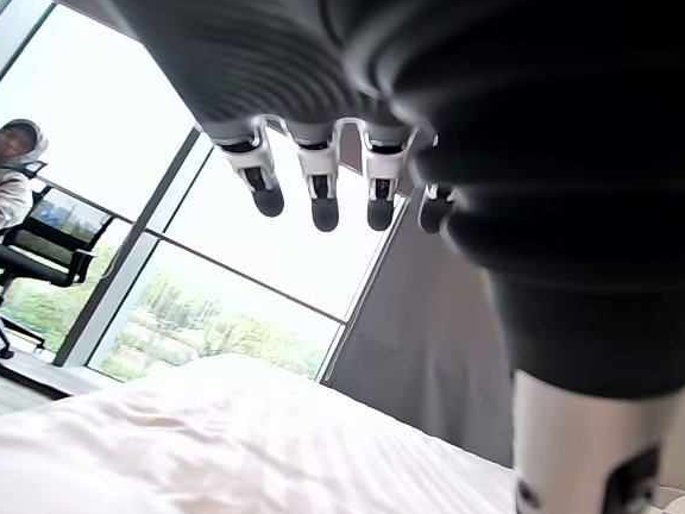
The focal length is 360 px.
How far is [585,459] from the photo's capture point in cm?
5.7

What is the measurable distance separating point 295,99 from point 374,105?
0.025 m

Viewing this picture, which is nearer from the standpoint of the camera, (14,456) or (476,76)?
(476,76)

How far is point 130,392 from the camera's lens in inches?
16.44

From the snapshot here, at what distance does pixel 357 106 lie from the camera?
10.9cm

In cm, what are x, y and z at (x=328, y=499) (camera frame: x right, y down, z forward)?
(-1.3, 23.5, 34.2)

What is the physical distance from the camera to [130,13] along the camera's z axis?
0.078 metres

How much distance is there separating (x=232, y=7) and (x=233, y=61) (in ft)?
0.061

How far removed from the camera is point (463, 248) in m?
0.066

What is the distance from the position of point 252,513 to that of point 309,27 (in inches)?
12.20

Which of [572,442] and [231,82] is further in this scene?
[231,82]

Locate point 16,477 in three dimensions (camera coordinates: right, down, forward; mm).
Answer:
(-186, 126, 209)

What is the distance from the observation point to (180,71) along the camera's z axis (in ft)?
0.309

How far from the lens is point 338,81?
9.3 centimetres

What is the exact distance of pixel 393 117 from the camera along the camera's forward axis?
119 mm

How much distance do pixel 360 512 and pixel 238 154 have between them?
0.355 m

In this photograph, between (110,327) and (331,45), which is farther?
(110,327)

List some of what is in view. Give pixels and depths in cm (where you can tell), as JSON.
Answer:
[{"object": "office chair", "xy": [42, 257], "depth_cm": 194.2}, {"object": "grey curtain", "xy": [415, 348]}, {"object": "big window", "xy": [249, 265]}]
